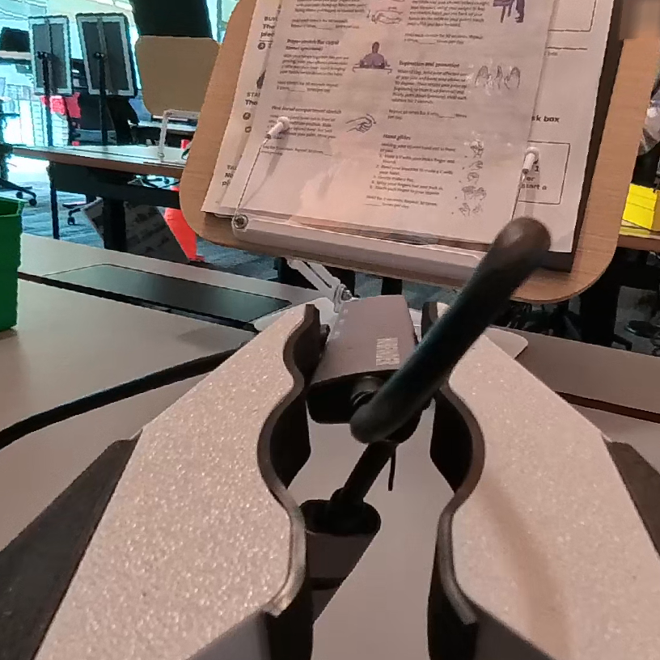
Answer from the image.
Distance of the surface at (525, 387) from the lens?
4.0 inches
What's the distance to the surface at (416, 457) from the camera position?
15.1 inches
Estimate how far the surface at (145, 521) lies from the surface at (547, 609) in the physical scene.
1.9 inches
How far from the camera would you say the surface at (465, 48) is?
19.5 inches
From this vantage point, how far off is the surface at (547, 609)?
2.6 inches
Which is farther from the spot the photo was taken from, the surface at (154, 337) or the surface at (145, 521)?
the surface at (154, 337)
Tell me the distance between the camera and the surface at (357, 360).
4.8 inches
